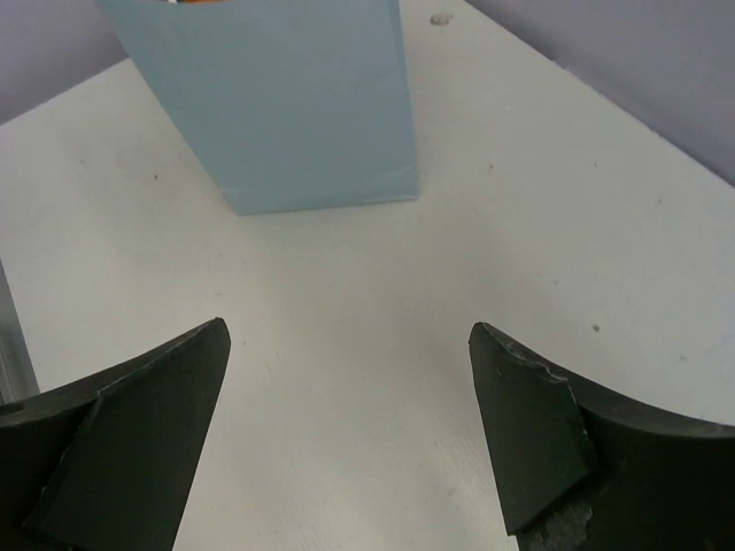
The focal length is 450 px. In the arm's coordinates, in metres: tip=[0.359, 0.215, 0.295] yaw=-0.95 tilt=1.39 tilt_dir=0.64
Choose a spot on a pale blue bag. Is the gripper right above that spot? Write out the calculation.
Pale blue bag: pixel (284, 92)
Spot straight below the gripper: (395, 453)
Error right in the picture ≈ -0.070 m
Error up in the picture ≈ 0.241 m
Picture right, in the arm's axes = (cos(yaw), sin(yaw)) = (cos(-0.95), sin(-0.95)) = (0.582, -0.813)
Picture up, in the arm's axes = (-sin(yaw), cos(yaw)) = (0.813, 0.582)
Move = error right × picture right + error up × picture up = -0.070 × (0.582, -0.813) + 0.241 × (0.813, 0.582) = (0.155, 0.197) m
Target = tip + move = (0.359, 0.215) + (0.155, 0.197) = (0.514, 0.412) m
Distance to move = √(0.155² + 0.197²) = 0.251 m
Lined up (within 0.02 m)? 0.251 ≥ 0.02, so no
